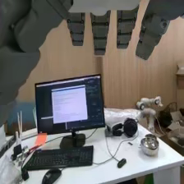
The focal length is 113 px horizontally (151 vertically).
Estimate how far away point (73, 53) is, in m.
2.59
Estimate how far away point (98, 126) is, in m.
0.91
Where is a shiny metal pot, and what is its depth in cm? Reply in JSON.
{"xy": [150, 144], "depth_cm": 71.6}
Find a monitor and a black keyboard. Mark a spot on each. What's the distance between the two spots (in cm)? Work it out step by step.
Monitor: at (70, 107), depth ≈ 91.3 cm
Black keyboard: at (59, 158), depth ≈ 75.0 cm
Gap across the image ≈ 24.4 cm
Depth gap = 91.3 − 75.0 = 16.3 cm
Distance = √(gap across the image² + depth gap²) = √(24.4² + 16.3²) = 29.3 cm
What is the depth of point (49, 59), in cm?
250.5
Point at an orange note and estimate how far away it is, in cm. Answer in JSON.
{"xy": [40, 140], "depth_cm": 86.5}
